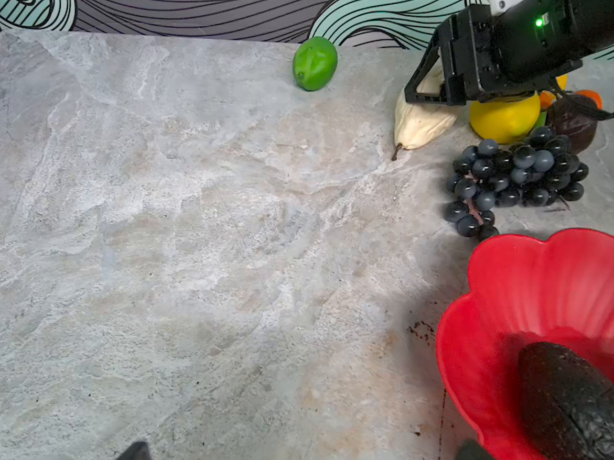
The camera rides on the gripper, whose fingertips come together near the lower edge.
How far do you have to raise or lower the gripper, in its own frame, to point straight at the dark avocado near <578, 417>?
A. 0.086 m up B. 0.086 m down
B
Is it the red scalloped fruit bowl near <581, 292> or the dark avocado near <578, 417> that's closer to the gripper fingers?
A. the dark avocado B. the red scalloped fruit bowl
A
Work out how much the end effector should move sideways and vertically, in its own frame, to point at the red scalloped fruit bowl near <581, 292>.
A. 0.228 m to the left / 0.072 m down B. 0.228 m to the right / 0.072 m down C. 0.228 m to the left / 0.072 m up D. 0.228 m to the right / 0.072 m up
B
